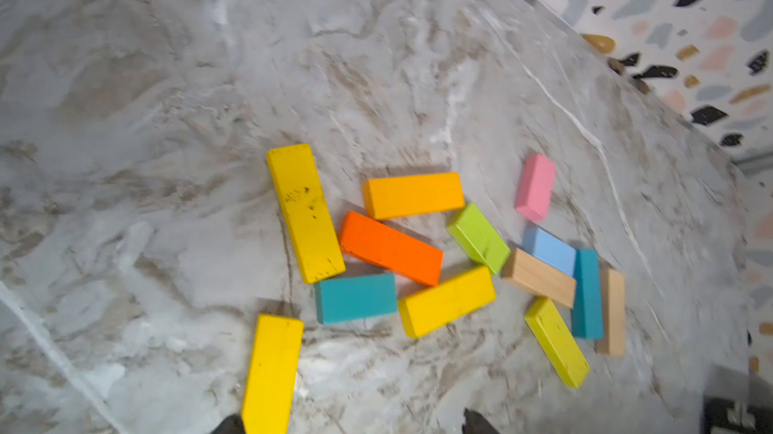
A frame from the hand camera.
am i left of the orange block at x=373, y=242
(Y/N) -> Y
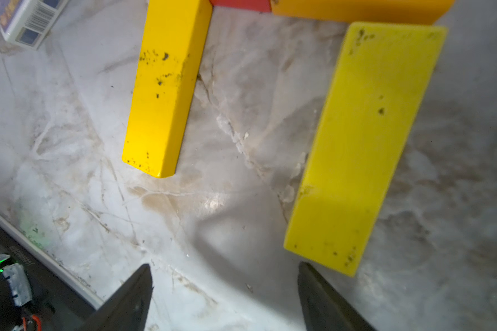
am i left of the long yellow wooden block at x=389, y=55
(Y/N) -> Y
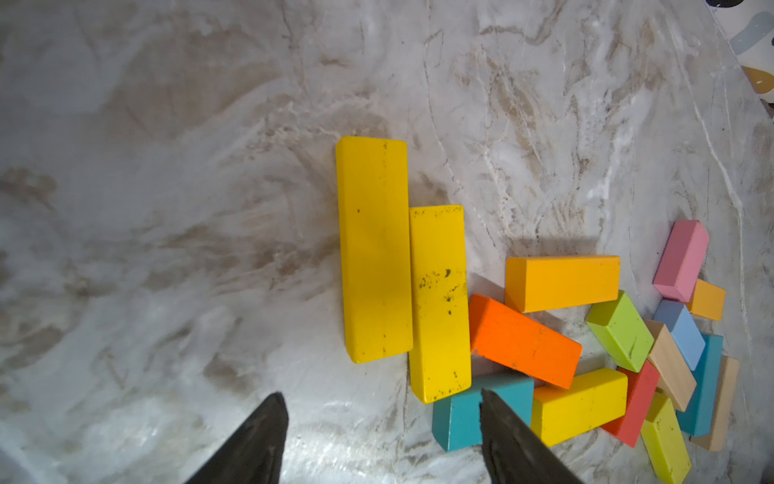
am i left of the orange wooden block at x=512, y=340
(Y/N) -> Y
